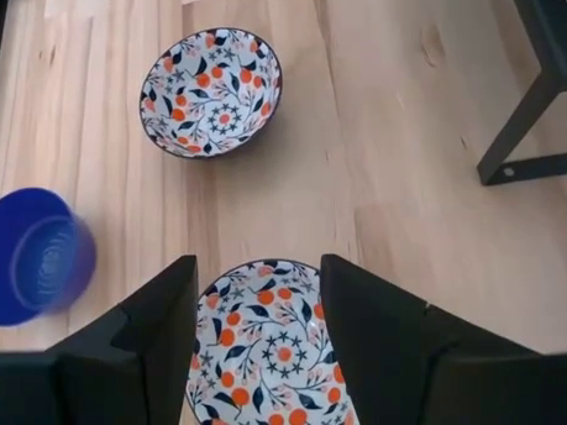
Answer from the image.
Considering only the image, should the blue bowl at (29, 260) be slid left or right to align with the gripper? right
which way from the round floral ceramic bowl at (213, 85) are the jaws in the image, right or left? right
